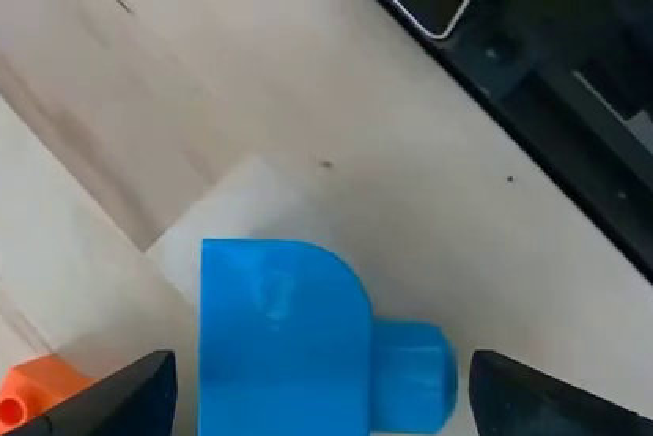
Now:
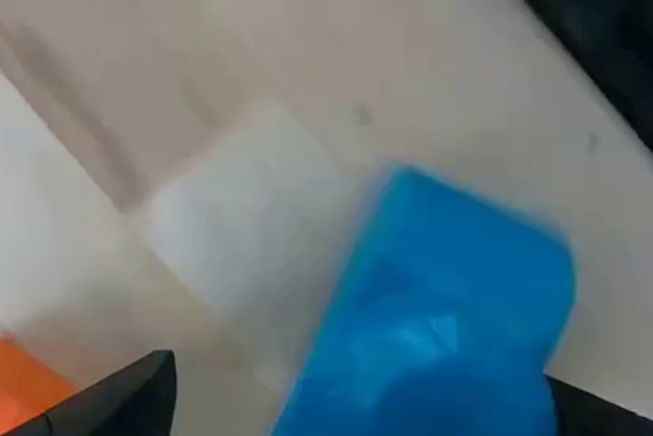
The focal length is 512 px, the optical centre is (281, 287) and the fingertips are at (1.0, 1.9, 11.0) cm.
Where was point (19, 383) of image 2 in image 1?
[66, 388]
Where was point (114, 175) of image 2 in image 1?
[133, 220]
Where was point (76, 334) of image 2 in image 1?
[106, 348]
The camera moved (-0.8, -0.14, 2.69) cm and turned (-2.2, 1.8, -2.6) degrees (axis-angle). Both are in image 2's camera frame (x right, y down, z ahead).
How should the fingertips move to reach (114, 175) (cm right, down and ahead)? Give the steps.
Same point in image 1: (133, 220)
Lens distortion: small
With the camera's turn undone = (133, 220) rotated by (2.2, -1.8, 2.6) degrees = (118, 192)
Shift in y = 192 - 175 = 17 px
Pixels from centre = 192 - 287 = -95 px
Depth = (focal length * move down - pixels from centre * move ahead) / shift = (512 * (-0.14) - (-95) * 2.69) / 17 = (-71.68 - (-255.55)) / 17 = 183.87 / 17 = 10.8 cm
Right of the camera = (x - centre x) * depth / focal length = (114 - 281) * 10.8 / 512 = -3.5 cm
Down from the camera = (y - centre y) * depth / focal length = (175 - 287) * 10.8 / 512 = -2.4 cm
Offset = (right, down, depth) - fingertips = (-3.5, -2.4, 10.8) - (1.0, 1.9, 11.0) = (-4.5, -4.3, -0.2) cm
Between the fingers? no
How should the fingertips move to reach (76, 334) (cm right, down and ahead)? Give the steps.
Same point in image 1: (106, 348)
Lens distortion: small
With the camera's turn undone = (106, 348) rotated by (2.2, -1.8, 2.6) degrees = (86, 320)
Shift in y = 320 - 334 = -14 px
Pixels from centre = 320 - 287 = 33 px
Depth = (focal length * move down - pixels from centre * move ahead) / shift = (512 * (-0.14) - 33 * 2.69) / (-14) = (-71.68 - 88.77) / (-14) = -160.45 / (-14) = 11.5 cm
Right of the camera = (x - centre x) * depth / focal length = (76 - 281) * 11.5 / 512 = -4.6 cm
Down from the camera = (y - centre y) * depth / focal length = (334 - 287) * 11.5 / 512 = 1.1 cm
Offset = (right, down, depth) - fingertips = (-4.6, 1.1, 11.5) - (1.0, 1.9, 11.0) = (-5.6, -0.8, 0.5) cm
Between the fingers? no
